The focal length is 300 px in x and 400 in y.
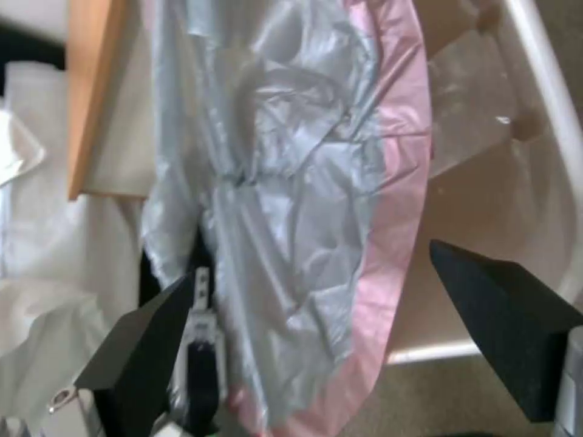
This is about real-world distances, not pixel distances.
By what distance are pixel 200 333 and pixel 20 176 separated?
20.43 inches

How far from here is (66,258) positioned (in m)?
0.52

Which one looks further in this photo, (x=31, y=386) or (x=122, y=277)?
(x=122, y=277)

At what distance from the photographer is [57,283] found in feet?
1.50

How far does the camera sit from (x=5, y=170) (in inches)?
20.21

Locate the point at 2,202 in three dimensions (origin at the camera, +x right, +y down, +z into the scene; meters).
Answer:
(-0.509, -0.022, 0.512)

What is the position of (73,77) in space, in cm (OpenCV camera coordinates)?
(-36.3, -17.7, 48.3)

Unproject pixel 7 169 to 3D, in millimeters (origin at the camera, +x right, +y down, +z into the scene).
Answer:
(-502, -66, 514)

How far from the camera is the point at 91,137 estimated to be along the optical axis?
0.38m

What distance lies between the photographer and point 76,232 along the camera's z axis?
54.1 centimetres

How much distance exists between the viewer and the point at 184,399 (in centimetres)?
23.1

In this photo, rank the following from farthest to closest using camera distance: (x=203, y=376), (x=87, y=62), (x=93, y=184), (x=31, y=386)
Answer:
(x=93, y=184), (x=31, y=386), (x=87, y=62), (x=203, y=376)

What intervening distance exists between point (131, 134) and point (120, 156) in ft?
0.18

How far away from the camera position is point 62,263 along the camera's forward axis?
517mm

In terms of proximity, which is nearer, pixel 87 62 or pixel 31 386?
pixel 87 62

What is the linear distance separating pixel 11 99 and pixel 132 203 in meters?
0.26

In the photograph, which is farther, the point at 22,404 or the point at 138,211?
the point at 138,211

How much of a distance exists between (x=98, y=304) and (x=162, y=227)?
0.34 m

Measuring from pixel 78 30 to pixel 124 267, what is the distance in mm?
315

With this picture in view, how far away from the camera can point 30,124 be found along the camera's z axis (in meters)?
0.55

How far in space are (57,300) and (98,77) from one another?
279 mm

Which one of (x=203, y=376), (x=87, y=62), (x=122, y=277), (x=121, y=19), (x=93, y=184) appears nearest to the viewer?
(x=203, y=376)

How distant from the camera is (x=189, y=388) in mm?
234
